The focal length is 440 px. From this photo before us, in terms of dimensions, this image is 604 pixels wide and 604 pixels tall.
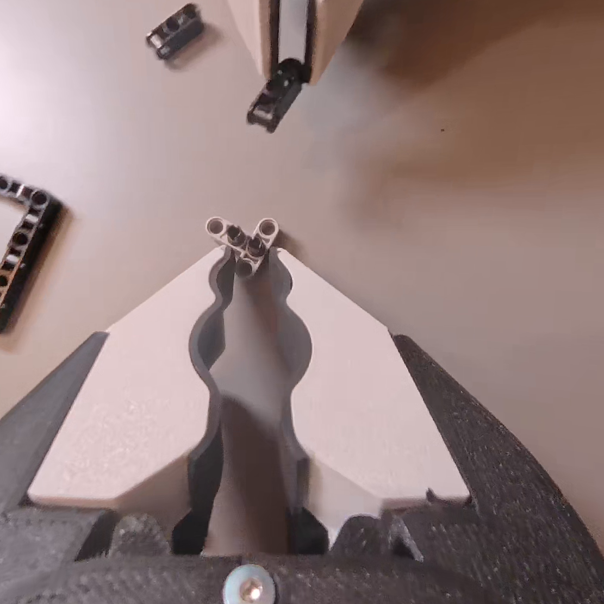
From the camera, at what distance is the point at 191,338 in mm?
92

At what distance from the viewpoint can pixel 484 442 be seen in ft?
0.253

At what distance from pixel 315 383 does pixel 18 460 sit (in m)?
0.052

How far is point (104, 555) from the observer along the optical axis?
0.060 meters

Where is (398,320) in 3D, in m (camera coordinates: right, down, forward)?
(0.032, 0.007, 0.155)

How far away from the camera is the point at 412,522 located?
64 millimetres

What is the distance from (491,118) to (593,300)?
72 mm

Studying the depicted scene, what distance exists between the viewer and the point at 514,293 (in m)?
0.158

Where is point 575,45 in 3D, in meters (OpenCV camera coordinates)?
(0.096, -0.092, 0.169)

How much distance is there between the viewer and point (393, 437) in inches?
2.98

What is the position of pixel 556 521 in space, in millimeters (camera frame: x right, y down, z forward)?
(35, 31, 67)

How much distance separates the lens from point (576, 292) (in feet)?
0.521

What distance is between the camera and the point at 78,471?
6.4 cm

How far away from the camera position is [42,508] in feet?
0.195
